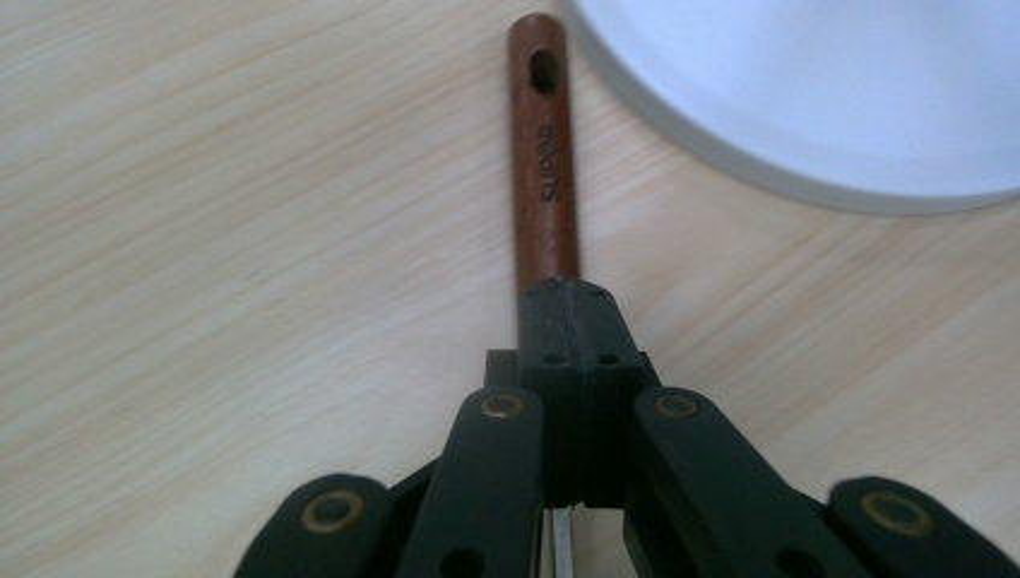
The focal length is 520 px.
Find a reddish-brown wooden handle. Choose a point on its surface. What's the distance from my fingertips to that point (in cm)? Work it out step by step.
Where the fingertips would meet: at (554, 324), depth ≈ 11.4 cm
Reddish-brown wooden handle: at (544, 155), depth ≈ 14.4 cm
Ahead = object depth − fingertip depth = 14.4 − 11.4 = 3.0 cm
Right of the fingertips ≈ 0.0 cm
Down from the fingertips ≈ -4.4 cm
Total distance = √(ahead² + right² + down²) = √(3.0² + 0.0² + (-4.4)²) = 5.3 cm
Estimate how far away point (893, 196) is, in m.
0.14
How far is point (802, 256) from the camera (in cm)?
15.0
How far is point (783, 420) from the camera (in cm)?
14.0
